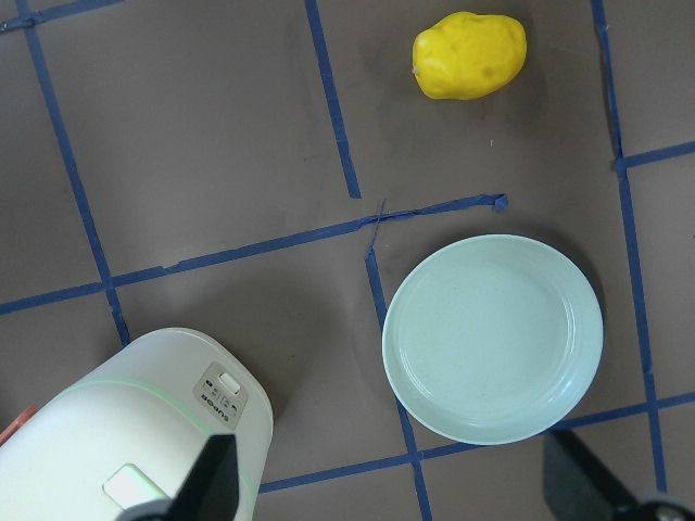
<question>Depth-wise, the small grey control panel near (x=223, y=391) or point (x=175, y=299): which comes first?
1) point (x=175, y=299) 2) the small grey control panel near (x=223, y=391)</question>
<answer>2</answer>
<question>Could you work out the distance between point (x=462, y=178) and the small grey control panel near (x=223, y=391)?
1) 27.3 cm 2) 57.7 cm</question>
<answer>1</answer>
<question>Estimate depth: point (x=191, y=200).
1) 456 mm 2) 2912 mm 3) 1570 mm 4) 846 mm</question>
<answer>1</answer>
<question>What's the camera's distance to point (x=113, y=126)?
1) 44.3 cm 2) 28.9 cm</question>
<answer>1</answer>
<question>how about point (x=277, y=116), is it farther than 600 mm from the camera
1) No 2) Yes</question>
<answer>1</answer>
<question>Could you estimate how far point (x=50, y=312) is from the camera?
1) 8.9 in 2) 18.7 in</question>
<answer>2</answer>
